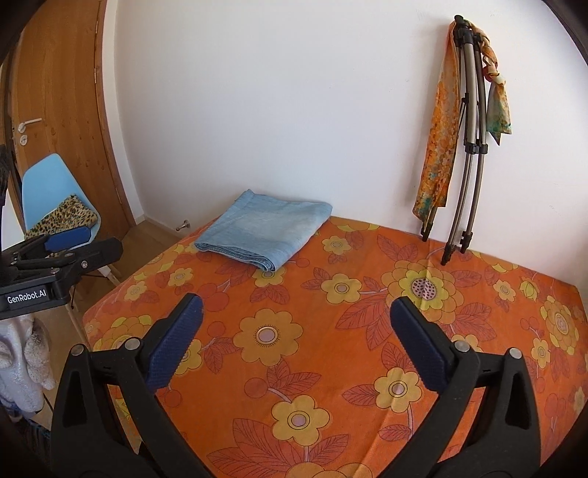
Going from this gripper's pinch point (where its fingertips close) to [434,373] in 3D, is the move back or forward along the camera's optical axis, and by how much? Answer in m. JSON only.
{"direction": "back", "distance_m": 0.070}

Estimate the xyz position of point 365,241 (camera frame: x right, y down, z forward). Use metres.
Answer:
(0.162, 0.021, 0.505)

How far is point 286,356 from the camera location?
0.28 meters

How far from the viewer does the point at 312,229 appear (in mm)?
524

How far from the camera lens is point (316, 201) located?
0.63 metres

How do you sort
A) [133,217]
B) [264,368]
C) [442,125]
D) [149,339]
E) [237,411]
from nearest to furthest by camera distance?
[149,339] < [237,411] < [264,368] < [442,125] < [133,217]

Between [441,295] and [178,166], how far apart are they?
1079 mm

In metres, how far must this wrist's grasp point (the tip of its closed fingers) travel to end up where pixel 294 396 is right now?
0.20

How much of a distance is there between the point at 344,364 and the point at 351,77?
21.08 inches

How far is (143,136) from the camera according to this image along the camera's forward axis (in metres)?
0.99

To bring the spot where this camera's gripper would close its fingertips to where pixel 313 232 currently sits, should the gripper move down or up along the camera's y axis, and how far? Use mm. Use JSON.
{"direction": "up", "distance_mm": 36}

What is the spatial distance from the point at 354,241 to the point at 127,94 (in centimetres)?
148.7

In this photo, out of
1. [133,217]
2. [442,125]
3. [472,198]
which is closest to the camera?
[442,125]

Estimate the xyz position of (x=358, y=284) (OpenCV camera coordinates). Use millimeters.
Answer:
(113, 95, 394)

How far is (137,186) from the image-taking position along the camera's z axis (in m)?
1.34

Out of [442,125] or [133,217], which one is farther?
[133,217]

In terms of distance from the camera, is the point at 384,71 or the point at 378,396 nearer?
the point at 378,396

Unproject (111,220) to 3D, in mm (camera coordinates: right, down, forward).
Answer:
(-1284, -81, 1197)

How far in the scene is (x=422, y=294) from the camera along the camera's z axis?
350 mm

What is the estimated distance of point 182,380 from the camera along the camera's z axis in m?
0.24

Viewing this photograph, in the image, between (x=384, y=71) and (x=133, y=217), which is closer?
(x=384, y=71)

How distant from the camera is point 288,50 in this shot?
1.389ft

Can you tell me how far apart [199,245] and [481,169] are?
0.65 m

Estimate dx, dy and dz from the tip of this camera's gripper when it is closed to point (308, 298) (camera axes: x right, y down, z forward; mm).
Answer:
(21, 77, 247)

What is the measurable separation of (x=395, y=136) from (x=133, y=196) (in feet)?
5.78

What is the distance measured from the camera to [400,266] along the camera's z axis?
42.1 cm

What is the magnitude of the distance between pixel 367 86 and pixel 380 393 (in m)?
0.55
